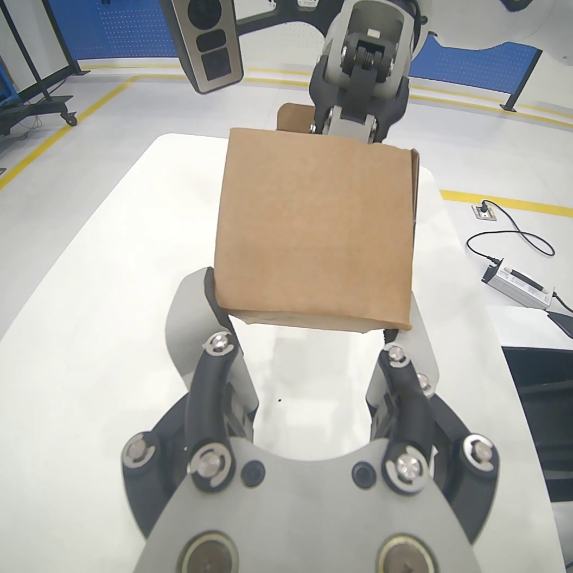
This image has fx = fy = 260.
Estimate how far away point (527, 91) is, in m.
2.405
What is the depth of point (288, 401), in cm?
26.4
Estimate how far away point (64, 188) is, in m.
1.359
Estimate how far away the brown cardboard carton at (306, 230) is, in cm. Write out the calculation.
Real size ≈ 7.7 cm
Endpoints: (217, 223), (413, 239)
Size in the image = √((413 − 217)² + (239 − 223)²) = 197 px
Distance = focal length × real size / size in the image = 260 × 7.7 / 197 = 10.2 cm
